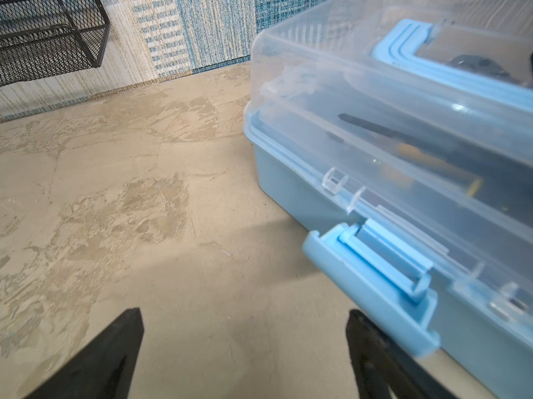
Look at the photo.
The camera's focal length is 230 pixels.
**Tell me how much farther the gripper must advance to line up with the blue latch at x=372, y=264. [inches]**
0.3 inches forward.

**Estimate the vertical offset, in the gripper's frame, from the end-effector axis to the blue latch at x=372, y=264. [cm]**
The gripper should go 2.2 centimeters up.

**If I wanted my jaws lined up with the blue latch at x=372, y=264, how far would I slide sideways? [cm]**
Should be 5.4 centimeters right.

